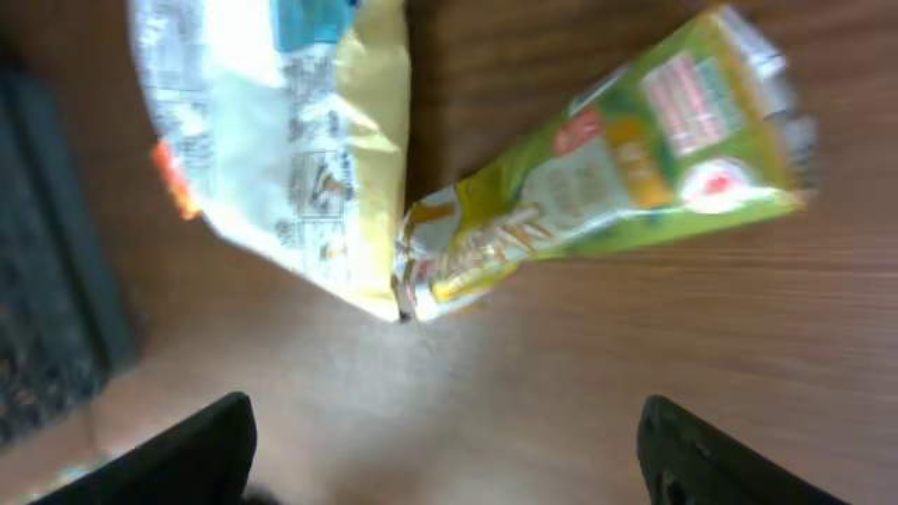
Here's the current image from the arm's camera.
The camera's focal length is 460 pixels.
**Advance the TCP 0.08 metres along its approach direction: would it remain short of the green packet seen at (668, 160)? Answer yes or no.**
No

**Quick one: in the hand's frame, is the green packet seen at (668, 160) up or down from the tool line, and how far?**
Shift 43 millimetres up.

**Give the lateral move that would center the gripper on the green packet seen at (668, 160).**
Best guess: 59 millimetres to the right.

